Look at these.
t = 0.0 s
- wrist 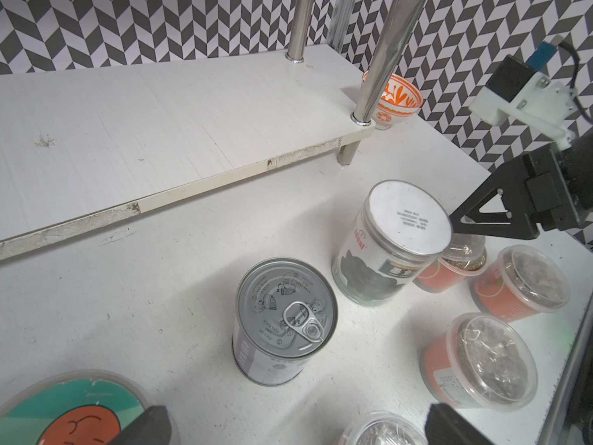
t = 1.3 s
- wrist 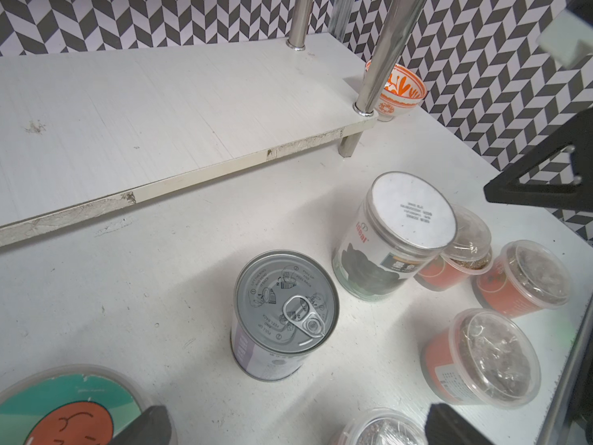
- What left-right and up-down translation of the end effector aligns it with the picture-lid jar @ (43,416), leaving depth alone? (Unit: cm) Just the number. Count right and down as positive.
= (-11.0, +2.9)
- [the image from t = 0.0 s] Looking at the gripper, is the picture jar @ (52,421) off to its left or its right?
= left
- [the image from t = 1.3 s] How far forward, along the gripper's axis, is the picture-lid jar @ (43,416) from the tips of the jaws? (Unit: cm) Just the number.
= 1.7
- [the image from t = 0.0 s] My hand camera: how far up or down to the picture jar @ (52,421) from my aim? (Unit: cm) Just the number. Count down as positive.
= +3.6
